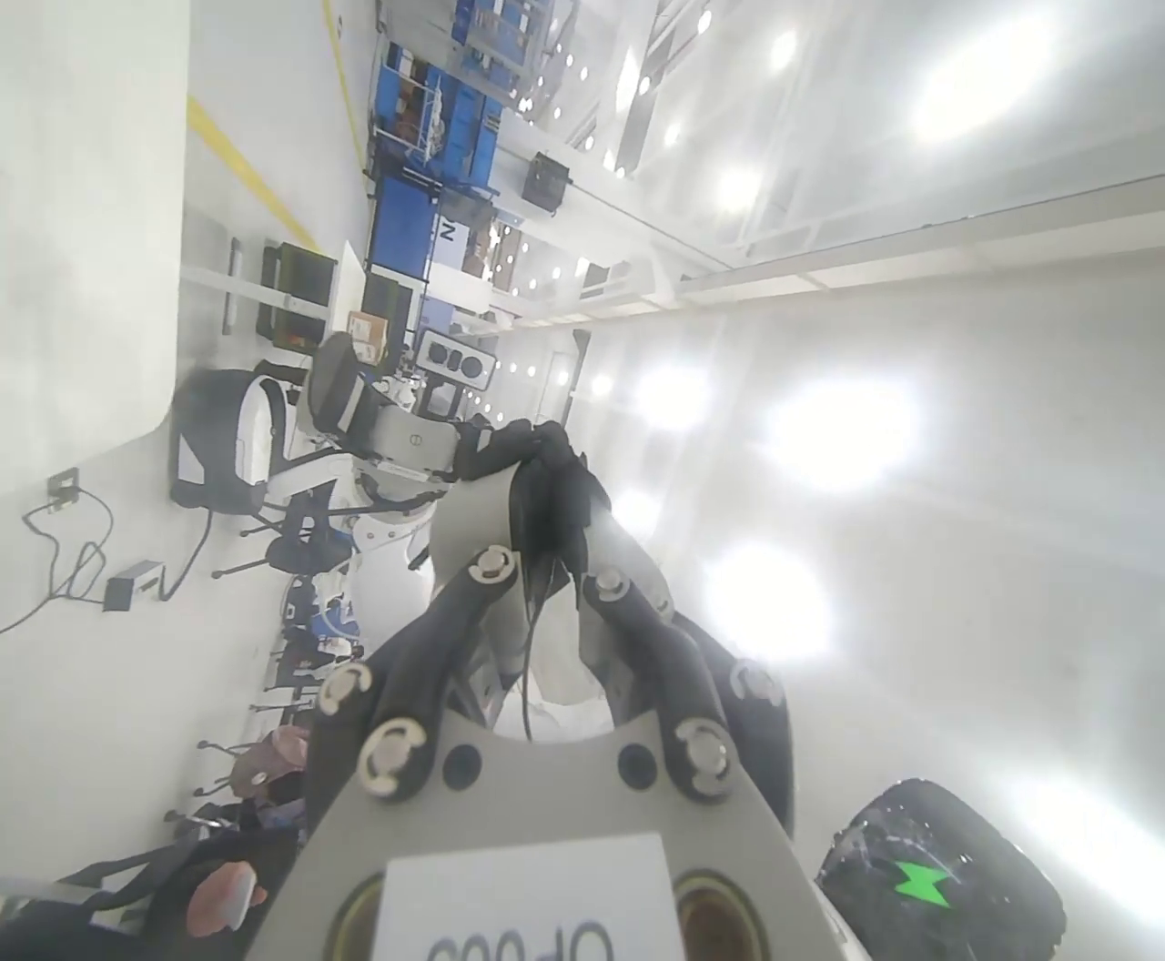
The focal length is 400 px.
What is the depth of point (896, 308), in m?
3.393
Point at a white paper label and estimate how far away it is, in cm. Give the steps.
Location: (601, 899)
Opposite edges: (382, 897), (673, 897)
Apparent span = 673 - 382 = 291 px
Actual span ≈ 3.4 cm
Distance = focal length × actual span / apparent span = 400 × 3.4 / 291 = 4.7 cm
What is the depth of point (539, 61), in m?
4.431
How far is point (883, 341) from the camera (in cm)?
346.3
